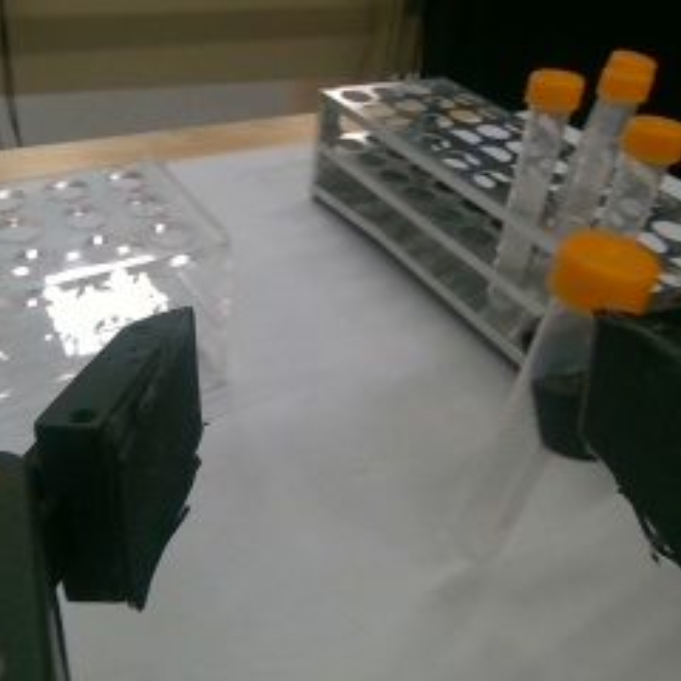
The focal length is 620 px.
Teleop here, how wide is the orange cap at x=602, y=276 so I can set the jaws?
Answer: Approx. 2.0 centimetres
